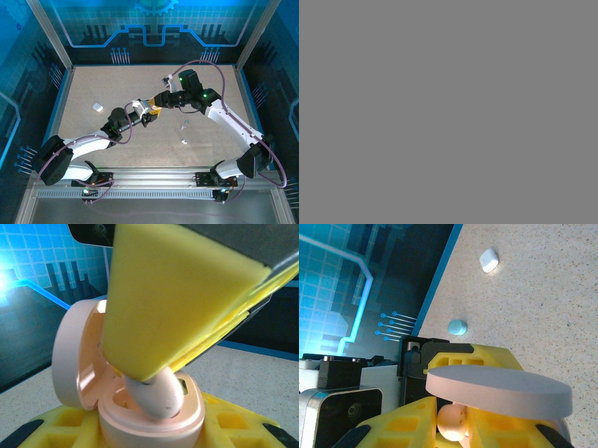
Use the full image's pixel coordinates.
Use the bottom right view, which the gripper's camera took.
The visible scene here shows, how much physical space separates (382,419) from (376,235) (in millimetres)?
640

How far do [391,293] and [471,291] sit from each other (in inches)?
12.29

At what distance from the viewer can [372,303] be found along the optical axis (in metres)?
0.649

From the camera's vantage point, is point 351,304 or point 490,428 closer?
point 490,428

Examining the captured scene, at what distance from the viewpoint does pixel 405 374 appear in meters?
0.138

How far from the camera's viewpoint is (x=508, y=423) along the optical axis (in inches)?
2.75

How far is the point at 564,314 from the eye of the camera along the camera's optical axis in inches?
12.42

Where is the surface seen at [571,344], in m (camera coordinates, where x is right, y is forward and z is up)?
(0.202, 0.300, -0.010)

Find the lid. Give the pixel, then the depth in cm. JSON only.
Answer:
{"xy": [500, 389], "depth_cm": 5.8}

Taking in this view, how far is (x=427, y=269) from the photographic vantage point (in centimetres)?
69.3

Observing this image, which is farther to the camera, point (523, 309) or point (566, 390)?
point (523, 309)

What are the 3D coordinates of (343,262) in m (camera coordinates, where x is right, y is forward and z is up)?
(-0.324, 0.552, 0.232)

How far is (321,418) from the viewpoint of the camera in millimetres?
86

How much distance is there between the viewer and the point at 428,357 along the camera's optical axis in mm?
125

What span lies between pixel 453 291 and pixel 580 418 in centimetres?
44.9

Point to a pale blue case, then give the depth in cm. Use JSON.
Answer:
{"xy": [457, 327], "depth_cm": 49.5}

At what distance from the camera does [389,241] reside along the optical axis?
589 millimetres

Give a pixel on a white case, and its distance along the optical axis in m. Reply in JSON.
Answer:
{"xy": [488, 260], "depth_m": 0.453}

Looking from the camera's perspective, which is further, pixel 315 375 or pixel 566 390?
pixel 315 375

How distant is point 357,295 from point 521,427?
0.667 m
